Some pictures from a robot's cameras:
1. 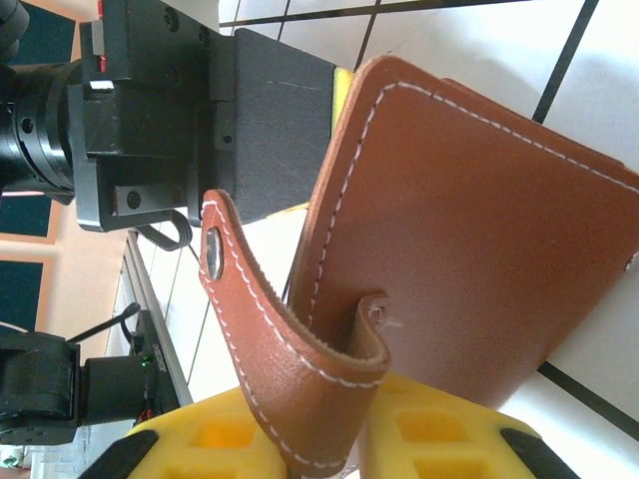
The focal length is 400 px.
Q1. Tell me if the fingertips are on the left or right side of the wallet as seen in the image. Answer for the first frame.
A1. Left.

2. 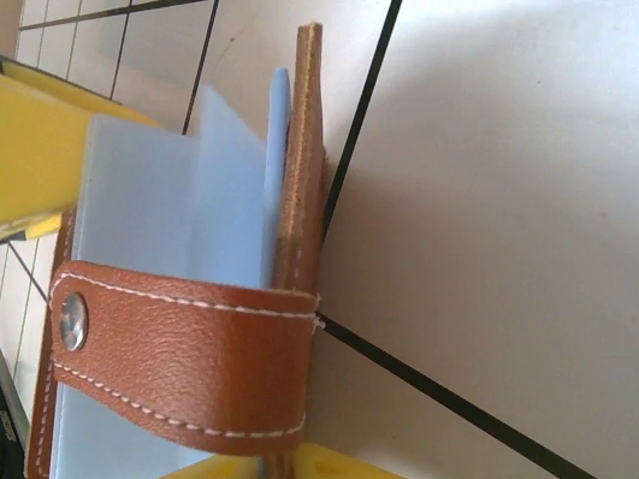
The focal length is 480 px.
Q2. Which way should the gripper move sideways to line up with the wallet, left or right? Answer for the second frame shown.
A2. Left.

